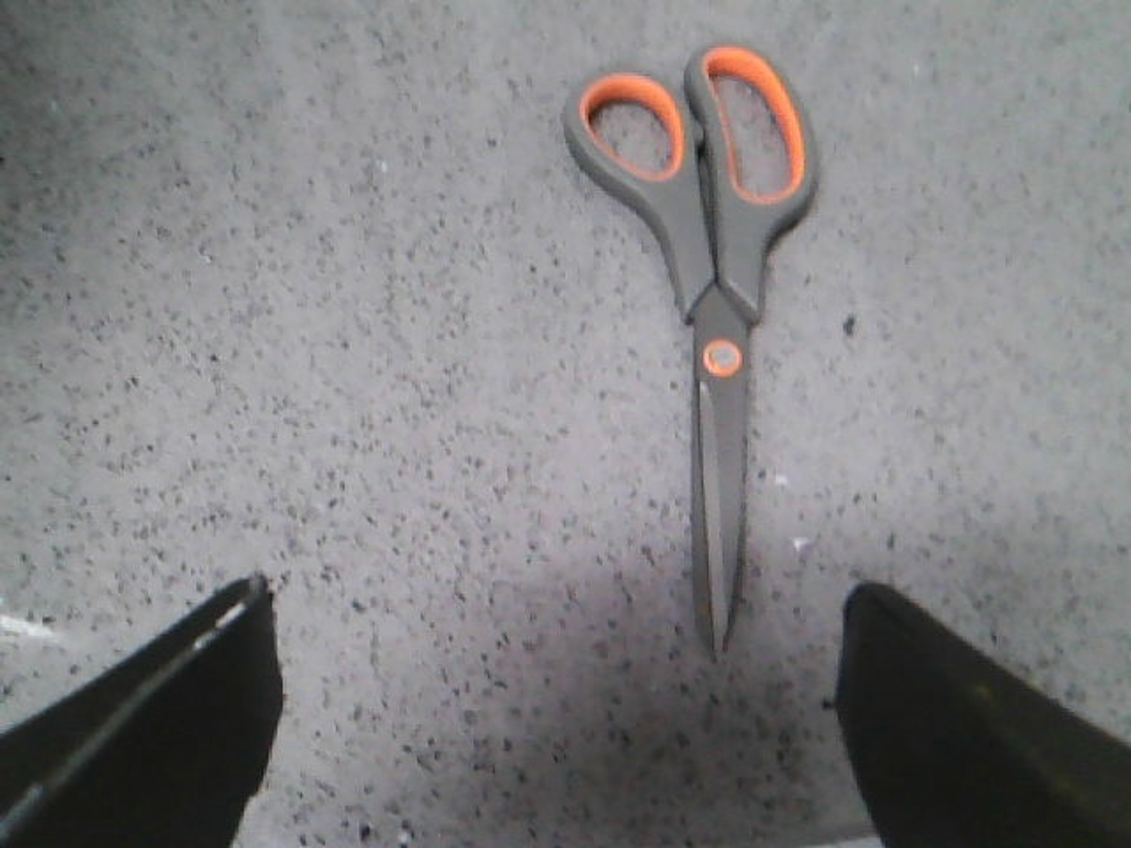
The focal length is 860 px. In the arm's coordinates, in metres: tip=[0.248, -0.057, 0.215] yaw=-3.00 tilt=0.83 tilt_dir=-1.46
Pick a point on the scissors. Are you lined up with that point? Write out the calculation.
Scissors: at (716, 228)
Going straight down, the gripper lands at: (567, 733)
Offset right in the picture ≈ 0.049 m
Offset up in the picture ≈ 0.141 m
Picture right, in the arm's axes = (cos(yaw), sin(yaw)) = (cos(-3.00), sin(-3.00)) = (-0.990, -0.141)
Picture up, in the arm's axes = (-sin(yaw), cos(yaw)) = (0.141, -0.990)
Move = offset right × picture right + offset up × picture up = 0.049 × (-0.990, -0.141) + 0.141 × (0.141, -0.990) = (-0.029, -0.146) m
Target = tip + move = (0.248, -0.057) + (-0.029, -0.146) = (0.219, -0.203) m
Distance to move = √((-0.029)² + (-0.146)²) = 0.149 m
Lined up (within 0.02 m)? 0.149 ≥ 0.02, so no
